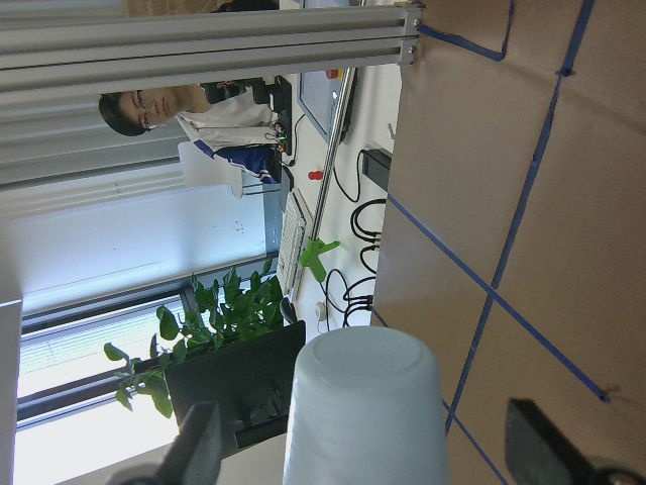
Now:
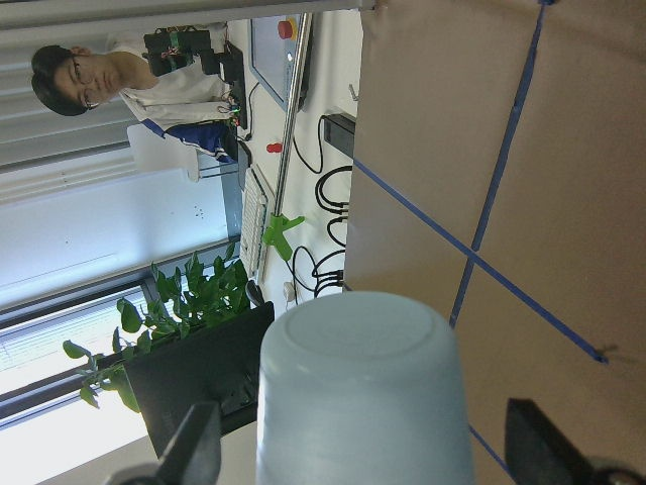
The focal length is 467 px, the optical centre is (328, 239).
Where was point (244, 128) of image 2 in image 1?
[288, 155]
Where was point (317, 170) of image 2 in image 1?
[354, 199]
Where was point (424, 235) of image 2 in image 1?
[449, 270]
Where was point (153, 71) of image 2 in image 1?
[209, 98]
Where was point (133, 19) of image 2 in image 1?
[202, 73]
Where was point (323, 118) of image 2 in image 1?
[362, 152]
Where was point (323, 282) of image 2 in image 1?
[354, 305]
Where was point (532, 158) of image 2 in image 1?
[547, 208]
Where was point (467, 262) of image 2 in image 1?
[487, 298]
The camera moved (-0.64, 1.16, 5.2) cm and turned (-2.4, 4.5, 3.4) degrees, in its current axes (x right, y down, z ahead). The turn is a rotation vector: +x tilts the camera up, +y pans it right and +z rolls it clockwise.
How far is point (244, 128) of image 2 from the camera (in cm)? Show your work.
In image 1: (288, 155)
Lens distortion: small
Corrected for the turn = (288, 155) rotated by (2.4, -4.5, -3.4) degrees = (245, 137)
Parallax in y = 137 − 128 = 9 px, too small to triangulate
Depth ≈ 121.2 cm
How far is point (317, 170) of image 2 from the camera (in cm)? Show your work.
In image 1: (354, 199)
Lens distortion: small
Corrected for the turn = (354, 199) rotated by (2.4, -4.5, -3.4) degrees = (314, 179)
Parallax in y = 179 − 170 = 9 px, too small to triangulate
Depth ≈ 93.2 cm
